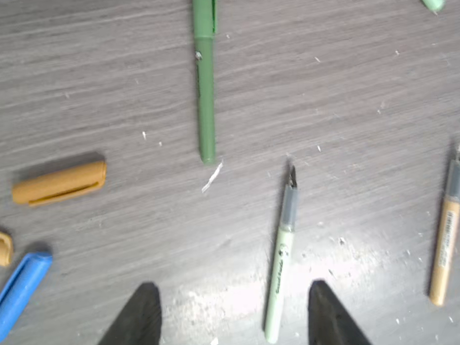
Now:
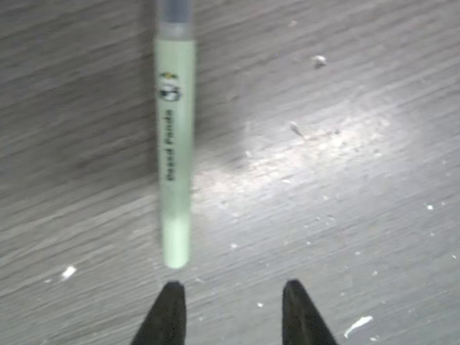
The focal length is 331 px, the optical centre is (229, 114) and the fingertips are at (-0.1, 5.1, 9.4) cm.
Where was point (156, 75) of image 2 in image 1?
[278, 244]
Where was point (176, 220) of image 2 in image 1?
[276, 314]
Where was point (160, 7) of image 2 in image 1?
[283, 218]
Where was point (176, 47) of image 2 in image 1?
[287, 234]
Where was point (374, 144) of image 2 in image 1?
[367, 282]
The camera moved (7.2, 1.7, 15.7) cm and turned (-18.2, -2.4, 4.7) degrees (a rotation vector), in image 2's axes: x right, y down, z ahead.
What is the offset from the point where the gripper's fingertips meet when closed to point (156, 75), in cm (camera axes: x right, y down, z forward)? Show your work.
Match in image 1: (278, 244)
Lens distortion: small
With the camera's turn undone = (278, 244) rotated by (18.2, 2.4, -4.7) degrees = (294, 129)
Parallax in x = 294 − 156 = 138 px
Pixels from centre = 294 − 229 = 65 px
Depth = (focal length × move right − pixels from centre × move ahead) / parallax = (331 × 7.2 − 65 × 15.7) / 138 = (2383.2 − 1020.5) / 138 = 1362.7 / 138 = 9.9 cm
Right of the camera = (x − centre x) × depth / focal length = (156 − 229) × 9.9 / 331 = -2.2 cm
Down from the camera = (y − centre y) × depth / focal length = (75 − 114) × 9.9 / 331 = -1.2 cm
Offset = (right, down, depth) − fingertips = (-2.2, -1.2, 9.9) − (-0.1, 5.1, 9.4) = (-2.1, -6.3, 0.5) cm
Would the fingertips close on that exact spot? no
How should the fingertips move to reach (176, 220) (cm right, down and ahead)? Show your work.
Match in image 1: (276, 314)
Lens distortion: small
With the camera's turn undone = (276, 314) rotated by (18.2, 2.4, -4.7) degrees = (294, 187)
Parallax in x = 294 − 176 = 118 px
Pixels from centre = 294 − 229 = 65 px
Depth = (focal length × move right − pixels from centre × move ahead) / parallax = (331 × 7.2 − 65 × 15.7) / 118 = (2383.2 − 1020.5) / 118 = 1362.7 / 118 = 11.5 cm
Right of the camera ≈ -1.9 cm
Down from the camera ≈ 3.5 cm
Offset = (right, down, depth) − fingertips = (-1.9, 3.5, 11.5) − (-0.1, 5.1, 9.4) = (-1.8, -1.6, 2.1) cm
Would the fingertips close on that exact spot? no
